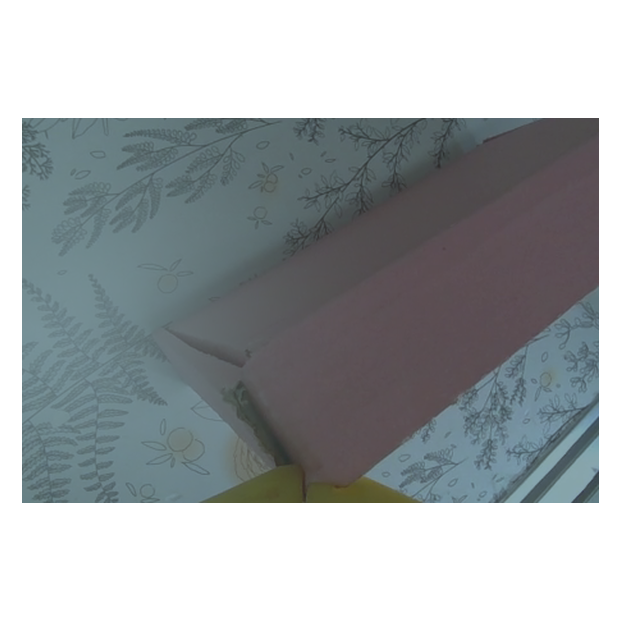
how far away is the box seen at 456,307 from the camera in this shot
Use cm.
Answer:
9.8 centimeters
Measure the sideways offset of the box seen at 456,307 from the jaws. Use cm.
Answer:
right 3.0 centimeters
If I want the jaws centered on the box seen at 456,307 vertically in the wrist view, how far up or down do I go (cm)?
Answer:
up 2.9 centimeters
